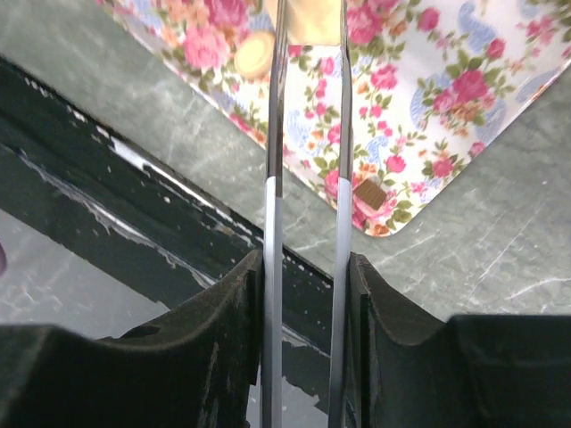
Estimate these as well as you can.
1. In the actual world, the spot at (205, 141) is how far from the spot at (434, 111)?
7.2 inches
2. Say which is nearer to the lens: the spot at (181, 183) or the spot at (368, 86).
The spot at (368, 86)
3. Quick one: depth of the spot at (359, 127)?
11.8 inches
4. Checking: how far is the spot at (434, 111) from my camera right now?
11.3 inches
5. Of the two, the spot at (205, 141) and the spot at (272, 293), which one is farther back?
The spot at (205, 141)
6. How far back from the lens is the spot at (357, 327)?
4.1 inches
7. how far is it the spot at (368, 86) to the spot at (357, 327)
8.9 inches
